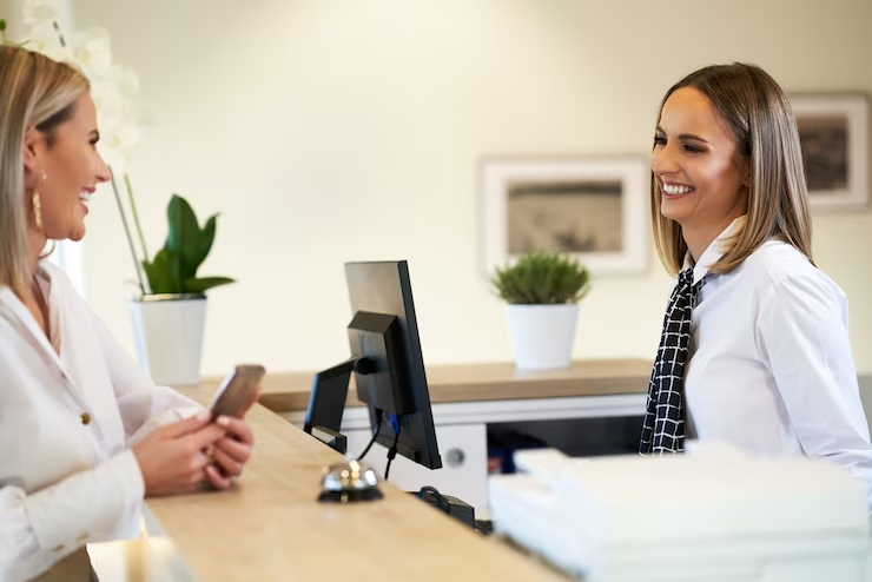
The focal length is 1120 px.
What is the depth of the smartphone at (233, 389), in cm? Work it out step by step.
Edges: (246, 364), (213, 421)
Real size parallel to the image plane ≈ 10.5 cm
Apparent size = √((246 - 213)² + (421 - 364)²) = 66 px
Depth = focal length · real size / apparent size = 1120 · 10.5 / 66 = 178.2 cm
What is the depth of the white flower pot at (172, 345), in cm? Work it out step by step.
Edges: (168, 294), (168, 385)
Real size parallel to the image plane ≈ 25.7 cm
Apparent size = 385 - 294 = 91 px
Depth = focal length · real size / apparent size = 1120 · 25.7 / 91 = 316.3 cm
